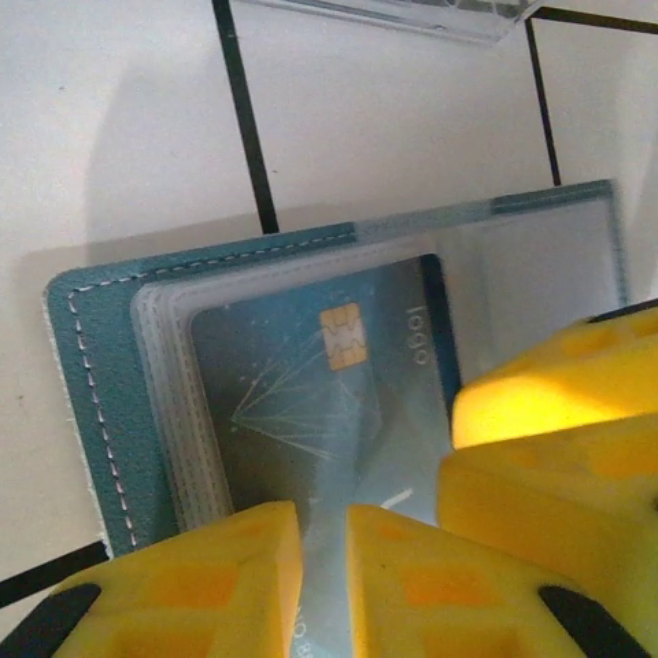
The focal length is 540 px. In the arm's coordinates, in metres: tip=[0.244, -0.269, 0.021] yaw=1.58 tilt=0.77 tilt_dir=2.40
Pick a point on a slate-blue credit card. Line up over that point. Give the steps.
Slate-blue credit card: at (331, 377)
Where the gripper would land: (307, 525)
Offset right in the picture ≈ 0.004 m
Offset up in the picture ≈ 0.026 m
Picture right, in the arm's axes = (cos(yaw), sin(yaw)) = (cos(1.58), sin(1.58)) = (-0.009, 1.000)
Picture up, in the arm's axes = (-sin(yaw), cos(yaw)) = (-1.000, -0.009)
Move = offset right * picture right + offset up * picture up = 0.004 * (-0.009, 1.000) + 0.026 * (-1.000, -0.009) = (-0.026, 0.004) m
New position = tip + move = (0.244, -0.269) + (-0.026, 0.004) = (0.218, -0.265) m
Distance to move = sqrt((-0.026)^2 + 0.004^2) = 0.026 m
Lined up before the move (within 0.02 m)? 0.026 >= 0.02, so no
